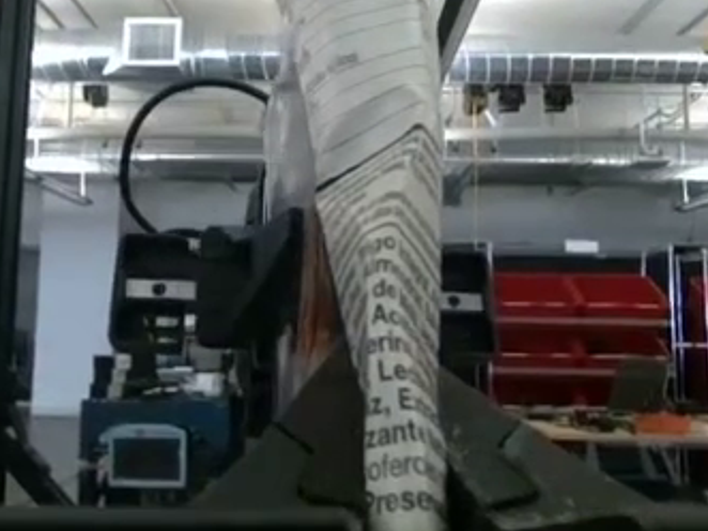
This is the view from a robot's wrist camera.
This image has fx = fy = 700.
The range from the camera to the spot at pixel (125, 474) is 260.9 centimeters.
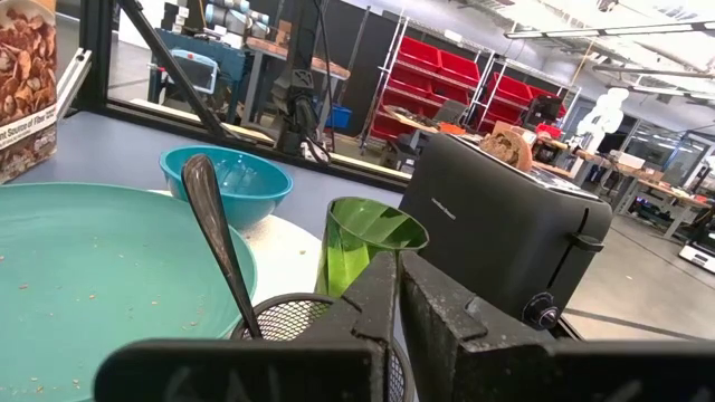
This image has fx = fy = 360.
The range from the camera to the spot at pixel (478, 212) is 39.7 centimeters.
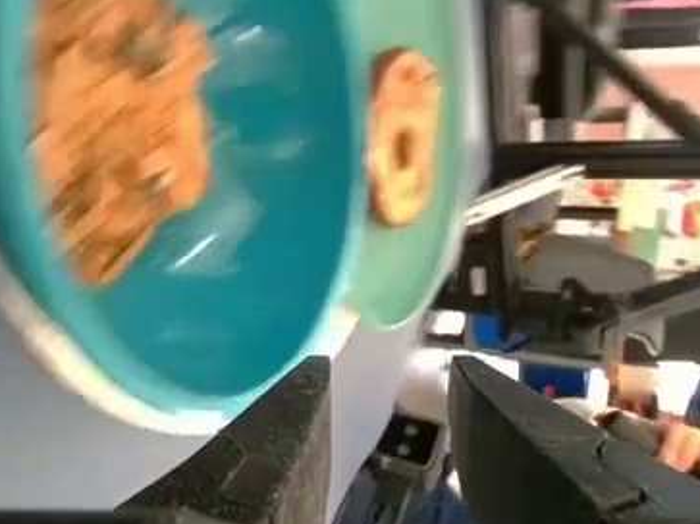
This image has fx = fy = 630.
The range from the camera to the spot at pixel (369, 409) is 43.7 centimeters.
